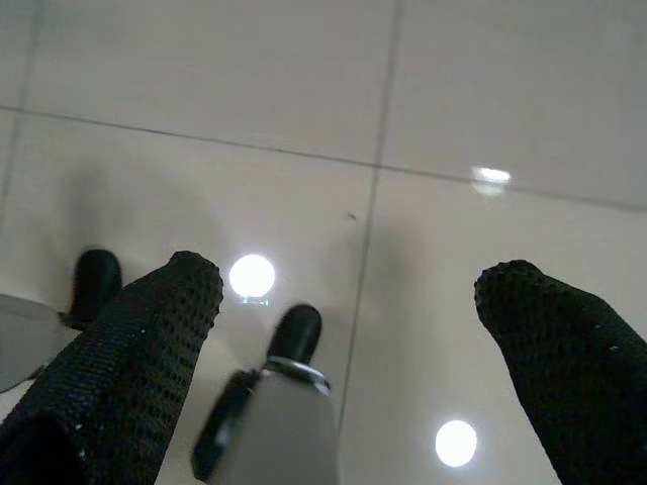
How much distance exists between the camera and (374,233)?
23.12 inches

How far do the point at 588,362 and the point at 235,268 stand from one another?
1.774 ft

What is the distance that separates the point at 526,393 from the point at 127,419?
0.076 metres

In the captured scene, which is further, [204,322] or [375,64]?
[375,64]

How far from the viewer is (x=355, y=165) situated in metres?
0.594

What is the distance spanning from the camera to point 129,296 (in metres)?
0.075

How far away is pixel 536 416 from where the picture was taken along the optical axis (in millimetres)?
81

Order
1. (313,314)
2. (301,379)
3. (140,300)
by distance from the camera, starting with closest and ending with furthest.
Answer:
(140,300)
(301,379)
(313,314)

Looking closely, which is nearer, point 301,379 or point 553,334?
point 553,334

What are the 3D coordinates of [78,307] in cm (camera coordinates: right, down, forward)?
(-30.7, 8.9, 51.7)

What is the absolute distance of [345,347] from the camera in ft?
1.914

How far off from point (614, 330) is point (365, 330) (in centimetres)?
53.2

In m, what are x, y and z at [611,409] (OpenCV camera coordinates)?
(0.045, 0.026, 0.062)

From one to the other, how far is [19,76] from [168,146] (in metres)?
0.240

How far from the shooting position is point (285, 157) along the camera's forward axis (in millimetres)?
592

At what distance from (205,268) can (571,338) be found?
76mm

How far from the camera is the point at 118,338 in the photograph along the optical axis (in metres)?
0.064

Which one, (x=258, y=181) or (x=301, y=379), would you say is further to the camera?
(x=258, y=181)

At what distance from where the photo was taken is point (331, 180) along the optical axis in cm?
59.2

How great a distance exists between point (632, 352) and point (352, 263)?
0.524m

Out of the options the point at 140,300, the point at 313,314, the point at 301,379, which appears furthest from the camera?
the point at 313,314

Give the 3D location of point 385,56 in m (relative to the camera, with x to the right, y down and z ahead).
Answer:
(0.099, -0.272, 0.604)

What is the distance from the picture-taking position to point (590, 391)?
0.067m
